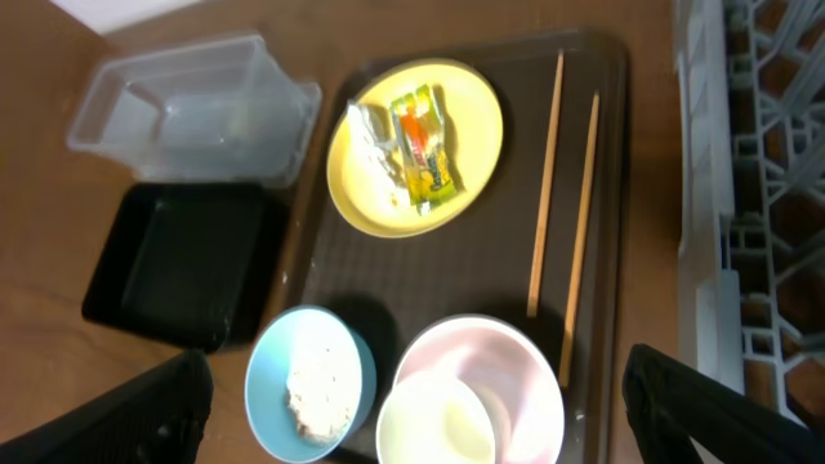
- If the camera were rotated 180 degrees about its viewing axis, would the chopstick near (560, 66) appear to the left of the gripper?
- yes
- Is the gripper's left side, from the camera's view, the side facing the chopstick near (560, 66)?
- no
